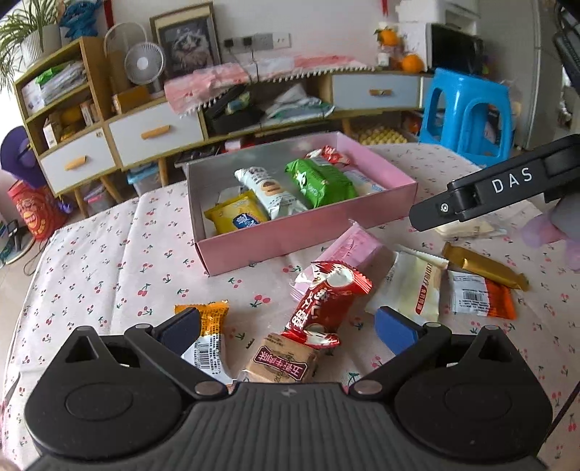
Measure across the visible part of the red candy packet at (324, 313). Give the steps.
Physical size ≈ 6.2 cm
Edges: (310, 346), (346, 265)
Size in pixels = √((346 − 310)² + (346 − 265)²) = 89 px
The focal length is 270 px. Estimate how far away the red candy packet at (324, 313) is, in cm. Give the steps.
Distance = focal length × physical size / size in pixels = 270 × 6.2 / 89 = 18.8 cm
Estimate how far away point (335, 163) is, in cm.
37.9
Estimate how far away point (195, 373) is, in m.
0.066
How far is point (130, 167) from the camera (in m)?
0.946
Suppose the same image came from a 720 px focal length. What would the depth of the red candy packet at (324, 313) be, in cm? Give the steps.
Distance = focal length × physical size / size in pixels = 720 × 6.2 / 89 = 50.2 cm
